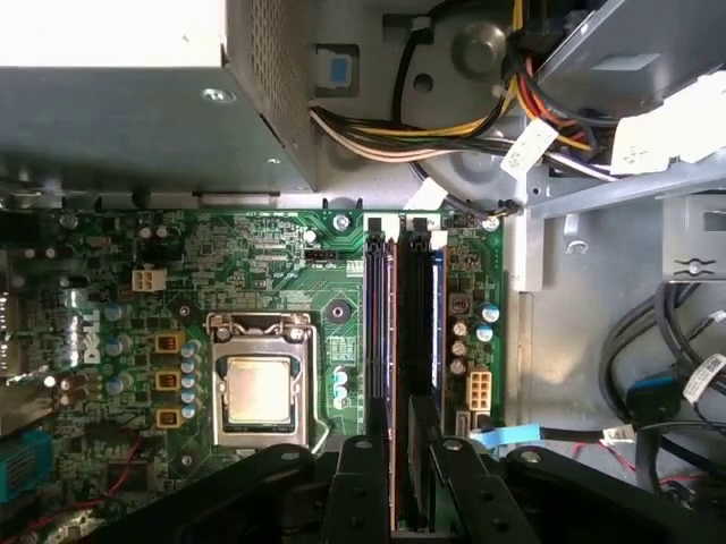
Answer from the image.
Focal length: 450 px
(1) How far off is the point at <106, 309> from whoever took this picture?
a) 0.390 meters b) 0.210 meters
Solution: b
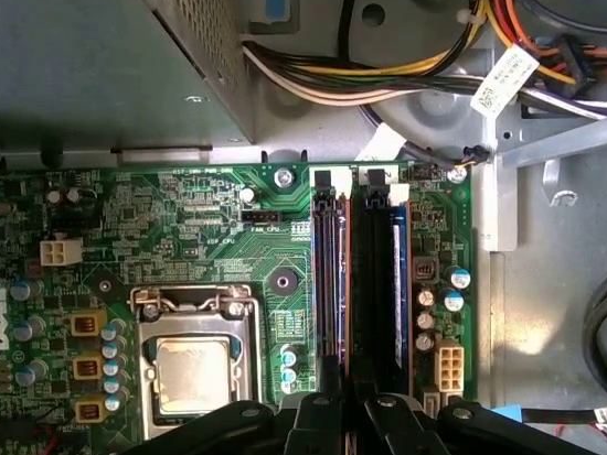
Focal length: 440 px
(2) How far off is the silver processor at <194, 375> from whoever took this picture?
a) 0.093 meters b) 0.350 meters c) 0.181 meters d) 0.048 meters
Solution: c
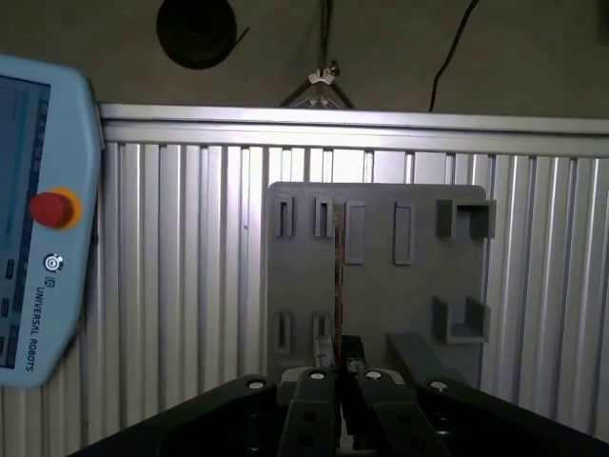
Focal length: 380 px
(3) How far off is the ribbed aluminium table at <172, 287> from whoever took this picture?
a) 0.708 meters b) 0.367 meters c) 0.190 meters
Solution: b
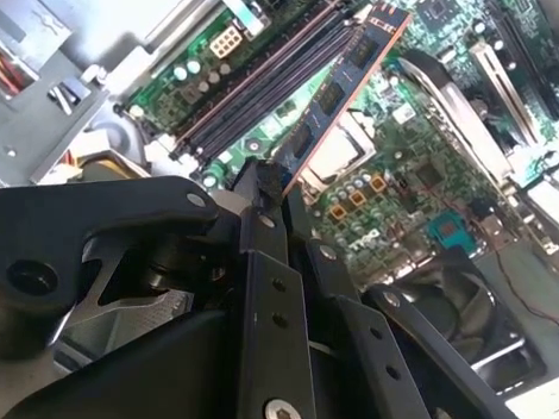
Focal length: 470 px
(4) How far off is the point at <415, 364> from whoever took this picture?
a) 0.048 meters b) 0.104 meters c) 0.223 meters
Solution: b
